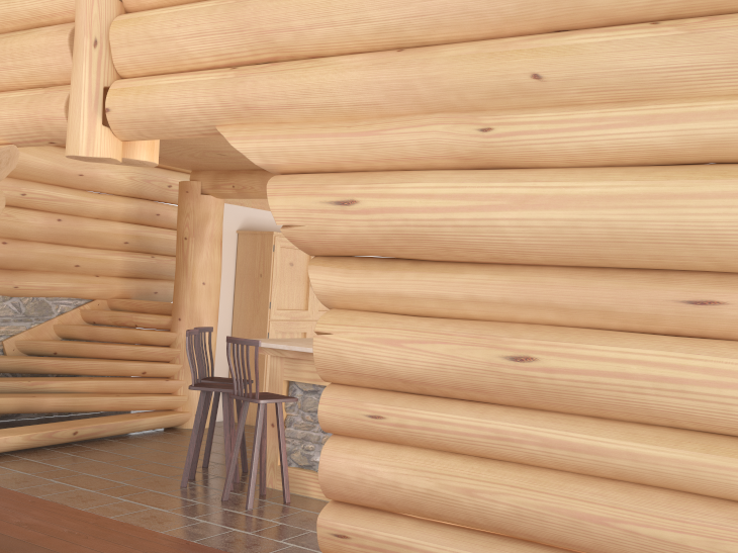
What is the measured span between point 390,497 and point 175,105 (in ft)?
9.93

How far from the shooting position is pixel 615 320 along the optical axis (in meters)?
4.56

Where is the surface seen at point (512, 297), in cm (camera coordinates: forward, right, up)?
(482, 77, -11)

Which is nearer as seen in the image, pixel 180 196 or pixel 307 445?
pixel 307 445

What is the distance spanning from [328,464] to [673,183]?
2498 millimetres

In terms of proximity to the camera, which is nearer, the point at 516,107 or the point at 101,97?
the point at 516,107

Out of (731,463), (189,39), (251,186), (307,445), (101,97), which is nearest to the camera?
(731,463)

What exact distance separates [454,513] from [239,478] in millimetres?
3378

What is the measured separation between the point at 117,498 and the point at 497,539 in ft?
11.2

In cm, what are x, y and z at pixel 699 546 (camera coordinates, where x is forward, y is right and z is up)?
(411, 153, -125)

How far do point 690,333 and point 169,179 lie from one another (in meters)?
8.66

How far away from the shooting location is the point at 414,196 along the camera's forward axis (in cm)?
503

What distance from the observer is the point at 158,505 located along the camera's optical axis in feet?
22.3

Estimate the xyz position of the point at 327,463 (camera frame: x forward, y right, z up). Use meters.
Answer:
(5.28, -0.25, -1.11)

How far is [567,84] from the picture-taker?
465 centimetres

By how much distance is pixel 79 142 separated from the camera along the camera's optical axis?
6.55m

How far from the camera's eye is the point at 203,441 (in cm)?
969

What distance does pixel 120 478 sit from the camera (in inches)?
300

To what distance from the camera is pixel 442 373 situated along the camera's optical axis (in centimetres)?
490

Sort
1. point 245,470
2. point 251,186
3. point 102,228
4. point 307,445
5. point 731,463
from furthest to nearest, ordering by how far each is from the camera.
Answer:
point 102,228
point 251,186
point 245,470
point 307,445
point 731,463

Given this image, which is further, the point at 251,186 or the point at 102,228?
the point at 102,228

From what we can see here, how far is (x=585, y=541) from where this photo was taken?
443cm

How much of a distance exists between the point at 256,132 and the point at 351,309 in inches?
52.2
